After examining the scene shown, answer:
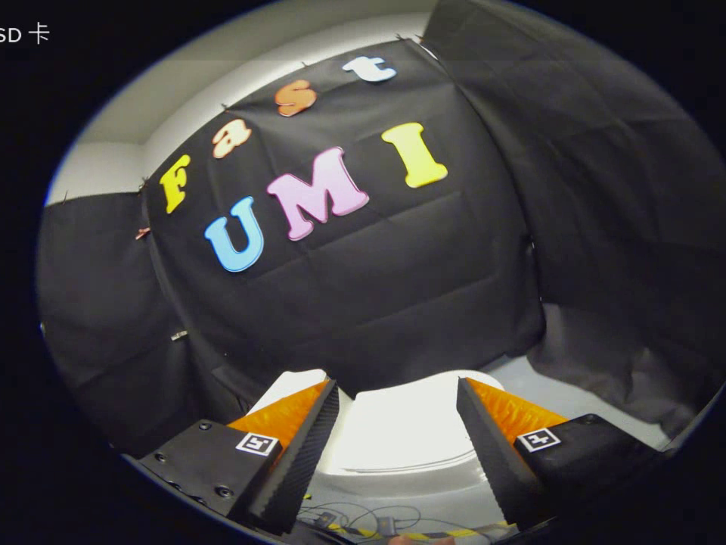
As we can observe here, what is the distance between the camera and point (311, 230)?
98.7 cm

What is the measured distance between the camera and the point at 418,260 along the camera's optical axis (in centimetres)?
94.8

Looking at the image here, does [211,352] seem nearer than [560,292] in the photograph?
No

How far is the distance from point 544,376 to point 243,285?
1.668 meters

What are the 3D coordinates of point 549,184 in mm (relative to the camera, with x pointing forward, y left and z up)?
(563, -586, 339)

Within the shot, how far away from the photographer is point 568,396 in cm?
69.7

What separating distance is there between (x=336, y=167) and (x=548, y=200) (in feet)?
2.691

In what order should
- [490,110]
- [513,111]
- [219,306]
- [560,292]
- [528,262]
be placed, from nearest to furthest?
[513,111] → [490,110] → [560,292] → [528,262] → [219,306]

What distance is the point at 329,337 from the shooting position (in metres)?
1.096

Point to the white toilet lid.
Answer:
(400, 435)

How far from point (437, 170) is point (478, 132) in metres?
0.286

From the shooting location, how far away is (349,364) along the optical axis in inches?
44.39

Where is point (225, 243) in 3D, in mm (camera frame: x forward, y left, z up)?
(1055, 684, 164)

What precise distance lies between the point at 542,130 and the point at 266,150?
1.119 metres

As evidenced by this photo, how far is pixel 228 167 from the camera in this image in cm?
98.7

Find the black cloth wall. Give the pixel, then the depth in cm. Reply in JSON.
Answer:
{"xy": [400, 288], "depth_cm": 98.9}

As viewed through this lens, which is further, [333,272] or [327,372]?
[327,372]

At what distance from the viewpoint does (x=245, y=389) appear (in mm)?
1213

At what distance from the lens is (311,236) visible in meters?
0.992
